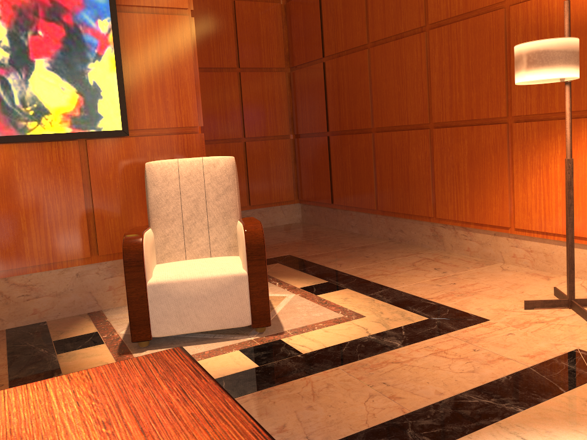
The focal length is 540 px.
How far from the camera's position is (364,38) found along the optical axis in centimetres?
515

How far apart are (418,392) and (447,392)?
0.37ft

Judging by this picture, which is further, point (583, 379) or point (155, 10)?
point (155, 10)

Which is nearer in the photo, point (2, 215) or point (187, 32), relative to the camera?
point (2, 215)

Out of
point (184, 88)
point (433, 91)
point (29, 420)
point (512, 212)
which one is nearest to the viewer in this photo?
point (29, 420)

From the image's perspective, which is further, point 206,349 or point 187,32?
point 187,32

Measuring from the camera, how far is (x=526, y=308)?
3.07 meters

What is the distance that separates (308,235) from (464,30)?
2676mm

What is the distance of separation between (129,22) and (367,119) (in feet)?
8.38

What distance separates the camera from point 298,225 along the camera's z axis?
660 centimetres

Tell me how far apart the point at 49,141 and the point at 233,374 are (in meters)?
1.92

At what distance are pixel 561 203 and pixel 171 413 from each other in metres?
3.25

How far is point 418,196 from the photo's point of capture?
15.7 ft

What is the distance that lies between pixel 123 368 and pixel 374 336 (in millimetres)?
1769

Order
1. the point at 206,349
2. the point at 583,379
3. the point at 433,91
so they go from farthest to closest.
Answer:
the point at 433,91 → the point at 206,349 → the point at 583,379

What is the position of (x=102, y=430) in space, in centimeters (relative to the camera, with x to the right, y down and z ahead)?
(-35, 38, 101)

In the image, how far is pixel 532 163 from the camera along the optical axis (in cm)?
372

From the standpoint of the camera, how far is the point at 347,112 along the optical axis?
5.56 metres

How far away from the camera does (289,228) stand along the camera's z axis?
21.1 feet

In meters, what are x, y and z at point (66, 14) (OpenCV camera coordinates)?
(-1.38, -1.24, 3.25)

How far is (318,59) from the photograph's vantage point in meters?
5.94

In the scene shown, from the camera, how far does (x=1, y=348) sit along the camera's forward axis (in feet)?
9.98

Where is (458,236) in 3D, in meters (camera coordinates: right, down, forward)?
(1.36, 0.13, 4.50)
